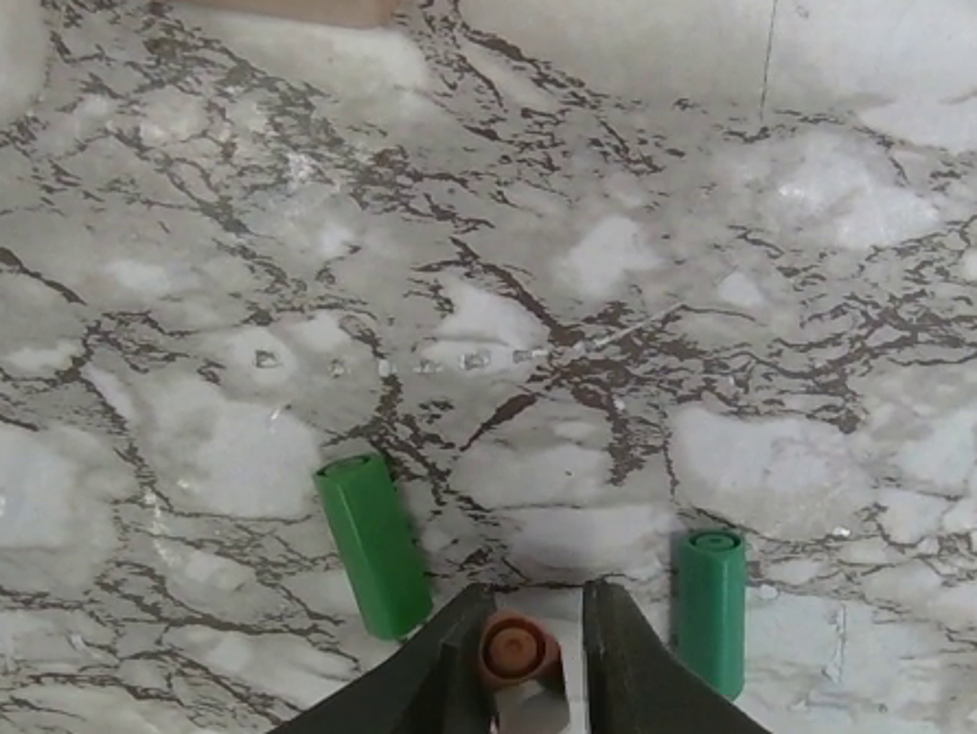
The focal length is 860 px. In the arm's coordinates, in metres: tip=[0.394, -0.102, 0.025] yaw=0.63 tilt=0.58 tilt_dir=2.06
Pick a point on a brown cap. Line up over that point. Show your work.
Brown cap: pixel (513, 656)
Going straight down, the gripper lands at: (538, 602)
Error right in the image ≈ -0.004 m
Error up in the image ≈ 0.001 m
Image right, in the arm's axes = (cos(yaw), sin(yaw)) = (cos(0.63), sin(0.63)) = (0.808, 0.589)
Image up, in the arm's axes = (-sin(yaw), cos(yaw)) = (-0.589, 0.808)
Move = error right × image right + error up × image up = -0.004 × (0.808, 0.589) + 0.001 × (-0.589, 0.808) = (-0.004, -0.002) m
Target = tip + move = (0.394, -0.102) + (-0.004, -0.002) = (0.390, -0.104) m
Length of the move = √((-0.004)² + (-0.002)²) = 0.004 m
Lined up already (within 0.02 m)? 0.004 < 0.02, so yes
